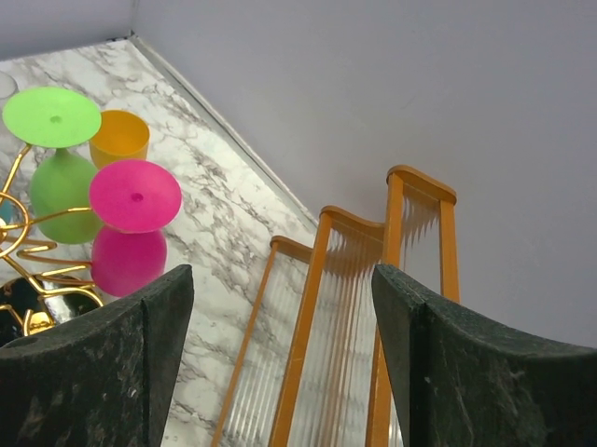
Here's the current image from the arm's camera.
### Has the spot at (249, 52) got more than 500 mm of space between it and the camera?
yes

### So how far away from us is the spot at (26, 319) in this picture in mm? Answer in a sentence.
The camera is separated from the spot at (26, 319) by 480 mm.

### Quick one: depth of the spot at (449, 423) in mm? Answer in a sentence.
Measured from the camera, the spot at (449, 423) is 79 mm away.

